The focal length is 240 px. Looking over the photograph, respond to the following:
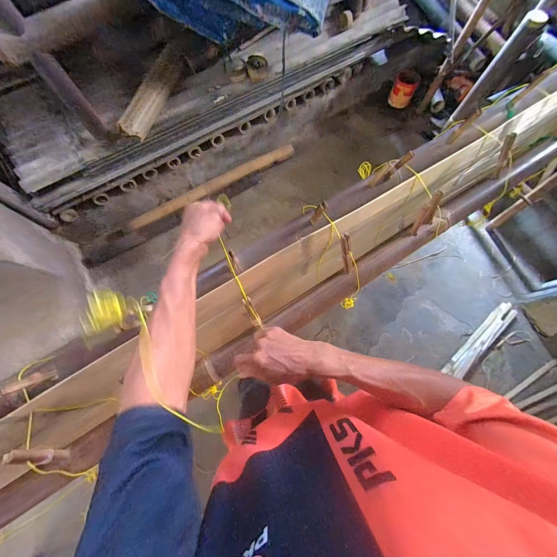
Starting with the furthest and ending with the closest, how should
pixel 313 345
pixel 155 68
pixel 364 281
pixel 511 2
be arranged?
pixel 511 2 > pixel 155 68 > pixel 364 281 > pixel 313 345

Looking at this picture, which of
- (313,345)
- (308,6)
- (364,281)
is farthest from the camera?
(308,6)

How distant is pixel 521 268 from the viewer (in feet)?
4.349

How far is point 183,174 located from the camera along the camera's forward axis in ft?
4.436

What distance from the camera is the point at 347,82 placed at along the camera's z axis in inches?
56.78

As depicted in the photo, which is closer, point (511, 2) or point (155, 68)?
point (155, 68)

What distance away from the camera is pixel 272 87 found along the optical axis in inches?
46.70

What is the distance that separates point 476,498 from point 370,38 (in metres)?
1.789

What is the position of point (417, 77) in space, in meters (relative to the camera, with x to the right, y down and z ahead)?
(0.848, -1.223, 1.472)

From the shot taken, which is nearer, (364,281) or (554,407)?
(364,281)

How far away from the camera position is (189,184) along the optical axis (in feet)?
4.671

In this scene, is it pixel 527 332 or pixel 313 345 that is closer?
pixel 313 345

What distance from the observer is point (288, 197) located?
1.506 m

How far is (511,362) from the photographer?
116.9cm

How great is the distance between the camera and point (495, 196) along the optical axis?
504mm

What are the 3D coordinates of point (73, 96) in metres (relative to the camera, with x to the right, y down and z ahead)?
(-0.745, -0.661, 0.882)

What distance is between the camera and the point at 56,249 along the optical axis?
1.192 m

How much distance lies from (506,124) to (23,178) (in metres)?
1.605

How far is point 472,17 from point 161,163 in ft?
5.550

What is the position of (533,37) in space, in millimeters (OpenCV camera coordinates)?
(1002, -949, 952)

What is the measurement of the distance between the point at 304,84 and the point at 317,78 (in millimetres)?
82

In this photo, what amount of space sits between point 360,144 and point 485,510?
1870 mm

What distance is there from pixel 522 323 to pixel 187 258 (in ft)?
5.460
